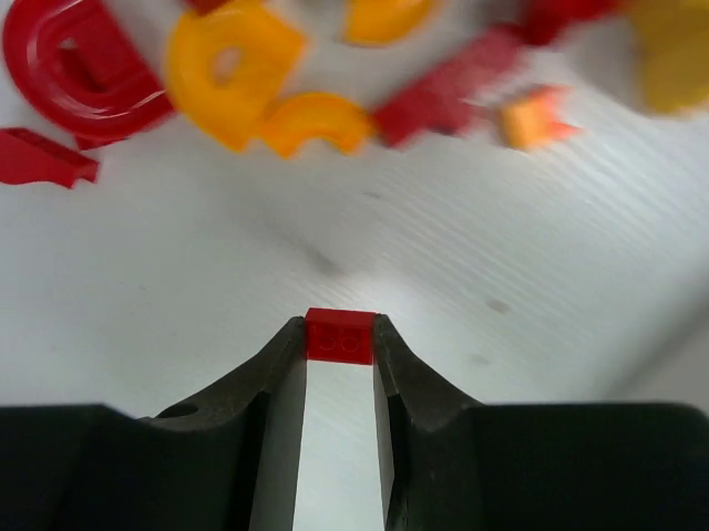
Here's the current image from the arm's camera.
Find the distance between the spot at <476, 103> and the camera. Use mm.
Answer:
158 mm
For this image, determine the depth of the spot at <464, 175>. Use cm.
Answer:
16.7 cm
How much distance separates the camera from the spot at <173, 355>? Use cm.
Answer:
20.0 cm
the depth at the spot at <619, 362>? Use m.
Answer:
0.191 m
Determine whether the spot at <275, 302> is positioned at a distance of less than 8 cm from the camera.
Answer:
no
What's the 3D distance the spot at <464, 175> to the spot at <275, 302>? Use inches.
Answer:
3.7 in
